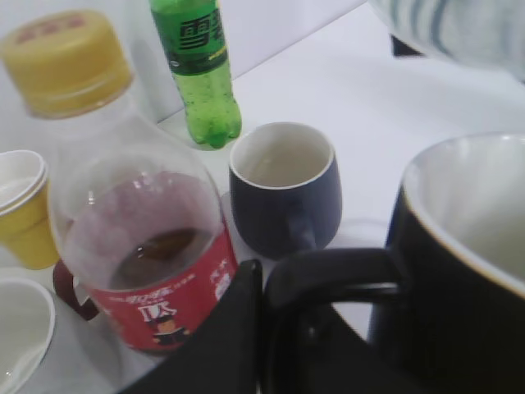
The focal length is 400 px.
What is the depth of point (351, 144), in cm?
41.8
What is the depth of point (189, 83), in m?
0.397
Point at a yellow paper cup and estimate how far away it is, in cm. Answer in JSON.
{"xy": [20, 209], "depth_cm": 30.8}
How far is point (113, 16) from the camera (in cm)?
41.4
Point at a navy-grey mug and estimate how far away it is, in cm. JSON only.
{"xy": [286, 193], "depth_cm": 26.7}
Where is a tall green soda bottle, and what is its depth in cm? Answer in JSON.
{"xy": [198, 74], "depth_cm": 38.5}
